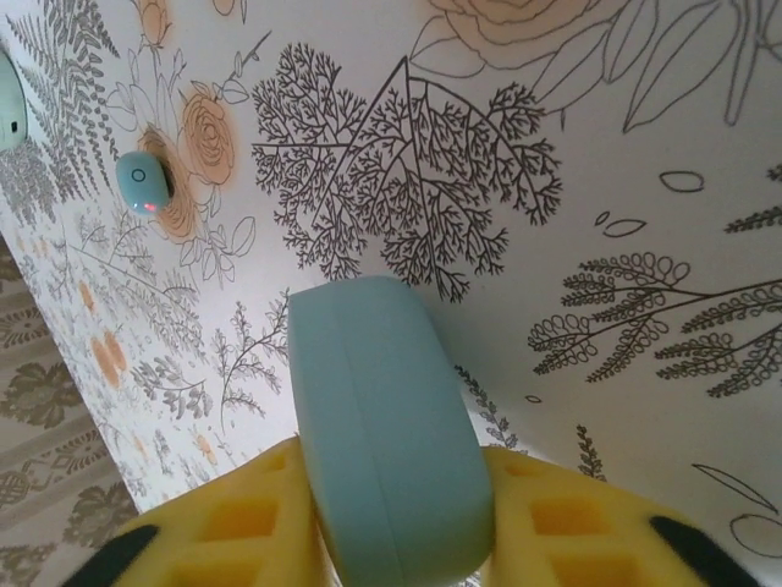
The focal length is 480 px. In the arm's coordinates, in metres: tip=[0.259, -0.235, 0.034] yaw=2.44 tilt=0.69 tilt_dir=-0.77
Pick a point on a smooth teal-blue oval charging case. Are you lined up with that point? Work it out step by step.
Smooth teal-blue oval charging case: pixel (385, 428)
Where the gripper would land if it went straight down: (466, 412)
Gap right in the image ≈ 0.006 m (as if seen from straight overhead; perspective puts the point's pixel left of the landing spot)
Gap up in the image ≈ 0.021 m (as if seen from straight overhead; perspective puts the point's pixel below the landing spot)
Image right, in the arm's axes = (cos(yaw), sin(yaw)) = (cos(2.44), sin(2.44)) = (-0.764, 0.645)
Image up, in the arm's axes = (-sin(yaw), cos(yaw)) = (-0.645, -0.764)
Move = gap right · image right + gap up · image up = 0.006 · (-0.764, 0.645) + 0.021 · (-0.645, -0.764) = (-0.018, -0.012) m
Target = tip + move = (0.259, -0.235) + (-0.018, -0.012) = (0.241, -0.247) m
Length of the move = √((-0.018)² + (-0.012)²) = 0.022 m
Lined up (within 0.02 m)? 0.022 ≥ 0.02, so no
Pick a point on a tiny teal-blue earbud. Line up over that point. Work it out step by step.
Tiny teal-blue earbud: pixel (144, 184)
Where the gripper would land if it went straight down: (466, 412)
Gap right in the image ≈ -0.124 m
Gap up in the image ≈ 0.041 m
Image right, in the arm's axes = (cos(yaw), sin(yaw)) = (cos(2.44), sin(2.44)) = (-0.764, 0.645)
Image up, in the arm's axes = (-sin(yaw), cos(yaw)) = (-0.645, -0.764)
Move = gap right · image right + gap up · image up = -0.124 · (-0.764, 0.645) + 0.041 · (-0.645, -0.764) = (0.068, -0.111) m
Target = tip + move = (0.259, -0.235) + (0.068, -0.111) = (0.327, -0.346) m
Length of the move = √(0.068² + (-0.111)²) = 0.130 m
Lined up to begin with (within 0.02 m)? 0.130 ≥ 0.02, so no
